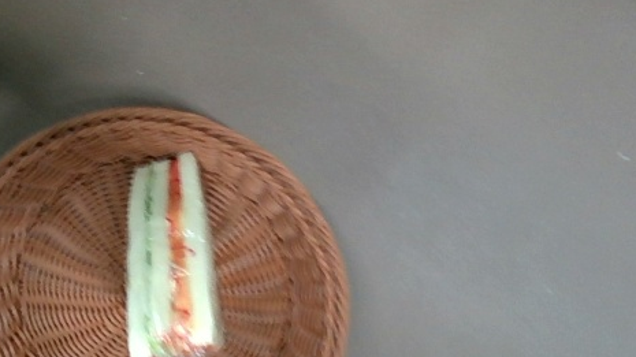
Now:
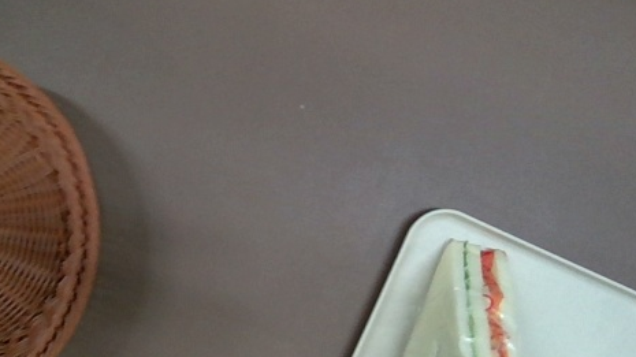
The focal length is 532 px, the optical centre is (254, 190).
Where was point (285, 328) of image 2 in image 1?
out of view
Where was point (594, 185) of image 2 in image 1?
out of view
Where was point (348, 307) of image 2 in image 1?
out of view
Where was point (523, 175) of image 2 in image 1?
out of view
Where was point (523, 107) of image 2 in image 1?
out of view
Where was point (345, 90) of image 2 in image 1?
[599, 288]
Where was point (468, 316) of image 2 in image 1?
out of view
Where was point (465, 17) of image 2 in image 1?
out of view
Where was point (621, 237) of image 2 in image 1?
out of view
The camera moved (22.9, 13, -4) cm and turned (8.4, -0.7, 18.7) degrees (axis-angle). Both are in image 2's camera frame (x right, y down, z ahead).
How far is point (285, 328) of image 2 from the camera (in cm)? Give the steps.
Same point in image 1: out of view, so can't triangulate
Estimated depth ~ 45.2 cm
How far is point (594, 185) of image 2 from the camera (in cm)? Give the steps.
Same point in image 1: out of view, so can't triangulate
Estimated depth ~ 45.4 cm
